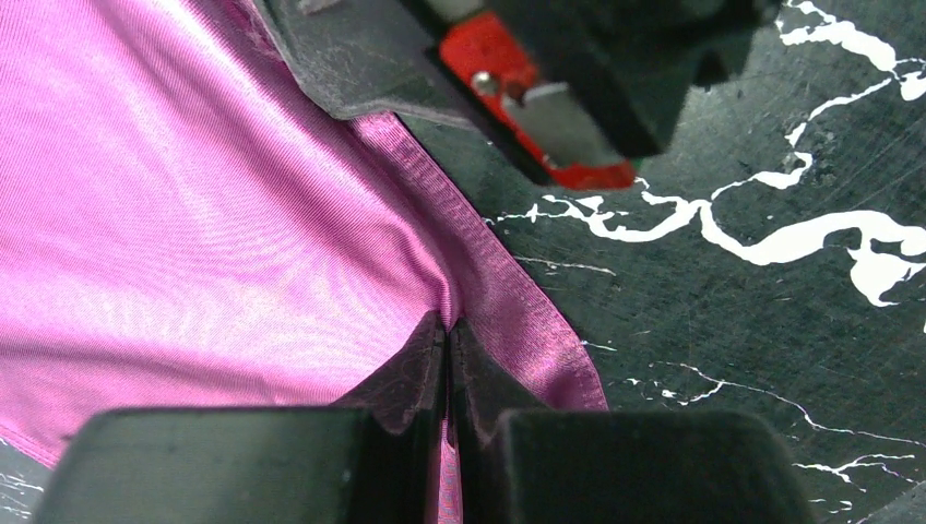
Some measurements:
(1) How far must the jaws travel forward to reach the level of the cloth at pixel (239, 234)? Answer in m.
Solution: 0.018 m
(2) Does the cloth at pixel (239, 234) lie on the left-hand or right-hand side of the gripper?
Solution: left
